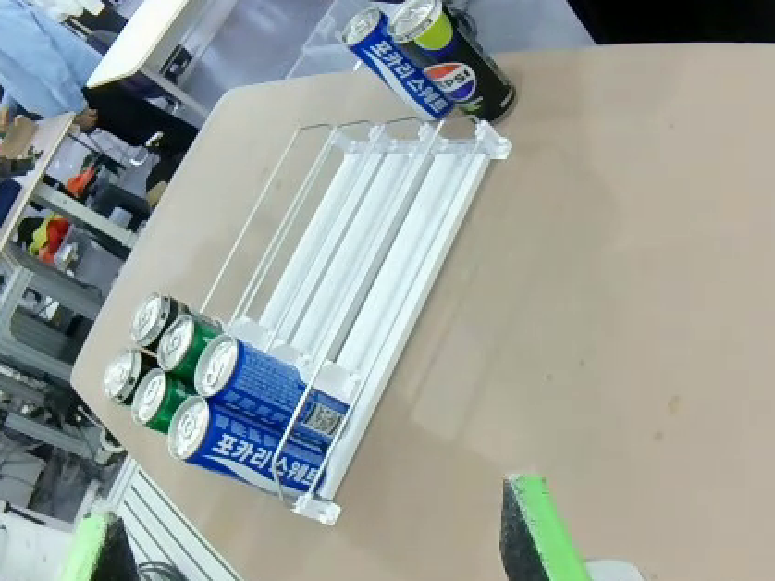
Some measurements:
true width of the blue Pocari Sweat can @ <239, 376> ... 49 millimeters
depth at the green can @ <161, 395> ... 549 millimeters
the blue Pocari Sweat can @ <239, 376> depth estimate ... 497 millimeters
length (the blue Pocari Sweat can @ <239, 376>) ... 132 millimeters
